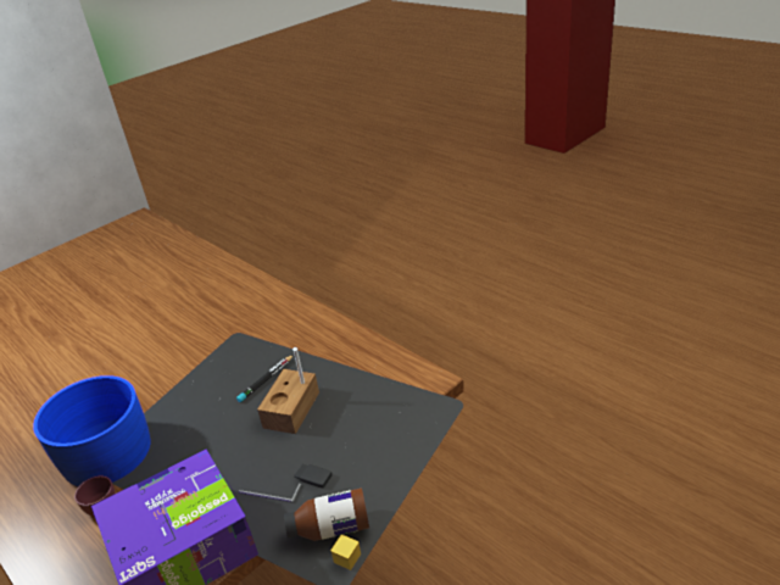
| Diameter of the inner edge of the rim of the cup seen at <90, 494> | 0.05 meters |
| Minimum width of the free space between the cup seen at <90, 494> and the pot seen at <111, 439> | 0.01 meters |
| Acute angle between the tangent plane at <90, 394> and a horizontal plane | 89 deg |
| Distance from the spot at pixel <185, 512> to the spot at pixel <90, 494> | 0.21 meters |
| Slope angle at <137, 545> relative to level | 0 deg |
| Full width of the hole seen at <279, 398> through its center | 0.03 meters |
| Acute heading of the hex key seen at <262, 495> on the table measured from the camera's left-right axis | 16 deg |
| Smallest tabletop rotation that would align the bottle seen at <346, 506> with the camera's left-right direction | 11 deg |
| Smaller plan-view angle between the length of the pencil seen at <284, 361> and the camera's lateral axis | 53 deg |
